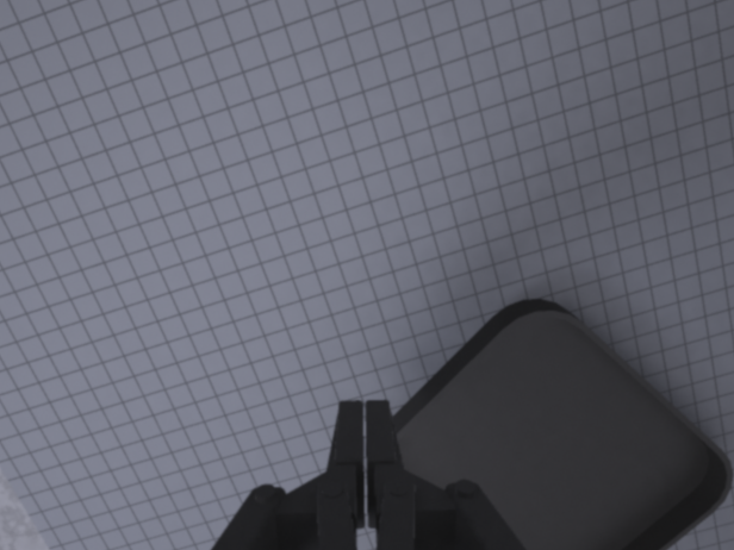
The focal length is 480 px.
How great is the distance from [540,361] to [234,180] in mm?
133

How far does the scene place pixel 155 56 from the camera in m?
0.16

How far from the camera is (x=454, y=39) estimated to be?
0.16 metres

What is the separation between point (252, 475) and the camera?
0.667ft

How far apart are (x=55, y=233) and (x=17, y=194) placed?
18 mm

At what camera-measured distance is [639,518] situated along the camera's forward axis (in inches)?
8.18

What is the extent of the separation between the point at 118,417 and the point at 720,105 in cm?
25.2

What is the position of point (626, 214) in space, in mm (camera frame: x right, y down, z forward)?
(94, -22, 175)

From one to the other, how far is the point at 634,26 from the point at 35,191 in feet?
0.70

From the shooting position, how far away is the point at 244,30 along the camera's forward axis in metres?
0.16

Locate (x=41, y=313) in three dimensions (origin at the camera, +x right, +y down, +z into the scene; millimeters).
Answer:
(-123, 15, 183)

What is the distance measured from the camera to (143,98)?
0.16m

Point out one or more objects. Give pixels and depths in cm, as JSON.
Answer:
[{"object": "tray", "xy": [564, 445], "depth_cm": 19.8}]

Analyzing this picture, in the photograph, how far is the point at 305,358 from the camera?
0.19 metres

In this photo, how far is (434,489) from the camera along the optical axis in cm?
11.3
